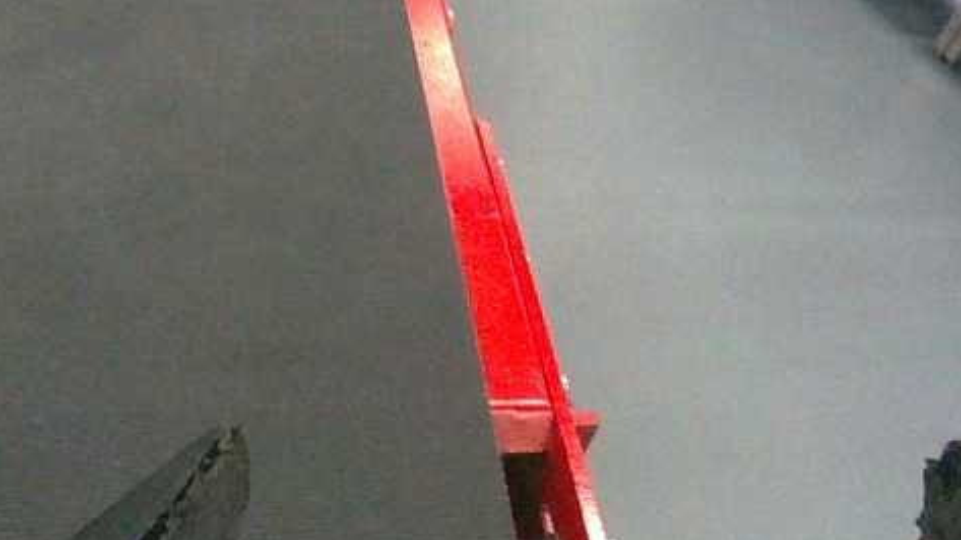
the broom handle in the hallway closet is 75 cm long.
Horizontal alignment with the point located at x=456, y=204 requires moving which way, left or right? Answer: left
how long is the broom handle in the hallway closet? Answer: 75 cm
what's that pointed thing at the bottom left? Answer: a gripper finger
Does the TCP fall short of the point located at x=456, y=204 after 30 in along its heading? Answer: no
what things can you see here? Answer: there's a long painted bar running between two flat surfaces, plus dark gripper tips at the bottom edges.
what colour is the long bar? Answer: the long bar is bright red.
